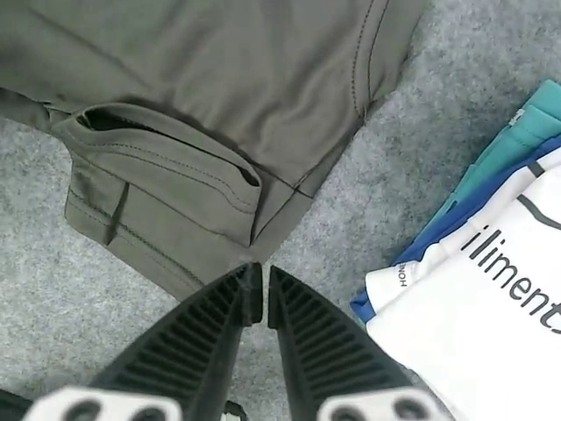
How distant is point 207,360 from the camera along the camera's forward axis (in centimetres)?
9.0

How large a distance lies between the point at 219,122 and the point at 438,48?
0.432 ft

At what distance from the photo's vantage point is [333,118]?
0.763 feet

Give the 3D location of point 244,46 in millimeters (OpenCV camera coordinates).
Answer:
(-18, -90, 221)

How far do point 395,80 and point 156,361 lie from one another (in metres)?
0.20

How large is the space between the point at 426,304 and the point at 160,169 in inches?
6.42

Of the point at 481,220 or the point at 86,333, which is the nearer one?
the point at 481,220

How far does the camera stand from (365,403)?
2.91 inches

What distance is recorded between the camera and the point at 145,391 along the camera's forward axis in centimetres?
7.9

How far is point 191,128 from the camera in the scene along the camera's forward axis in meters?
0.23

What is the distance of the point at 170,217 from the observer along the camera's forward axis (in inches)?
9.49

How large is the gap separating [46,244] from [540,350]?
0.28 meters

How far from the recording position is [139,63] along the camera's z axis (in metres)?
0.22

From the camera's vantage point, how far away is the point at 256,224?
245 millimetres

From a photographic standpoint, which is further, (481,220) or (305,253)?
(305,253)

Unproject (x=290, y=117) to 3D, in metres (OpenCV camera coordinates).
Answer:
(0.008, -0.053, 0.231)

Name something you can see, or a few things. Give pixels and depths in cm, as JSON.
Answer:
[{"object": "olive shirt", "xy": [202, 71], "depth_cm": 22.3}, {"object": "white shirt", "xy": [491, 299], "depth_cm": 19.9}]
